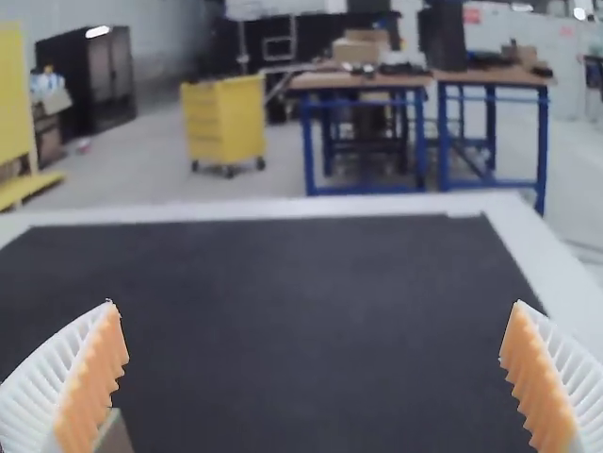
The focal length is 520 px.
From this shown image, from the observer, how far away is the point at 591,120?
6.541 metres

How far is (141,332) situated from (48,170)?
6.482 metres

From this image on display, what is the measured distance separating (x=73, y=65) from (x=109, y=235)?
258.60 inches

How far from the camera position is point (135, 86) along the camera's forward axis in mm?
7442

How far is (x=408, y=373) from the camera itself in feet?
1.671

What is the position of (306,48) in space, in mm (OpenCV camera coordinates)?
(-27, -2550, 6615)

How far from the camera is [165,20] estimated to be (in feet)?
24.574

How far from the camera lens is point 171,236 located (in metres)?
0.981

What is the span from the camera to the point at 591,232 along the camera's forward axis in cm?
312.5

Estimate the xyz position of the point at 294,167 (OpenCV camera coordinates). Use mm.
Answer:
(-141, -698, 5155)

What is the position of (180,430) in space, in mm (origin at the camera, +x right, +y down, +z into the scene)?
(-118, 178, 437)

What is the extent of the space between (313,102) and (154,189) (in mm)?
1952

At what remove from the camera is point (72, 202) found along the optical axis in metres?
4.638

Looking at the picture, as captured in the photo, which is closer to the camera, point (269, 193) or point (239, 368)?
point (239, 368)

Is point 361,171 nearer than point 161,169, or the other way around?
point 361,171

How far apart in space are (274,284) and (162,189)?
168.57 inches

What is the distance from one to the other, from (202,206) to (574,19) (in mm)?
7150

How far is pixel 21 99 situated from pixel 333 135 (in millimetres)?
3896

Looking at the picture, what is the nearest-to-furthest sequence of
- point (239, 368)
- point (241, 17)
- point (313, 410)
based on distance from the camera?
point (313, 410)
point (239, 368)
point (241, 17)

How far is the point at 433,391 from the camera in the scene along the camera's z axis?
47.5cm

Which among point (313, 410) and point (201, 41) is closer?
point (313, 410)

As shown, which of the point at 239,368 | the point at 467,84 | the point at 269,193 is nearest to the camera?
the point at 239,368

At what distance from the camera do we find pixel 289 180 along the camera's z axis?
4.696 m
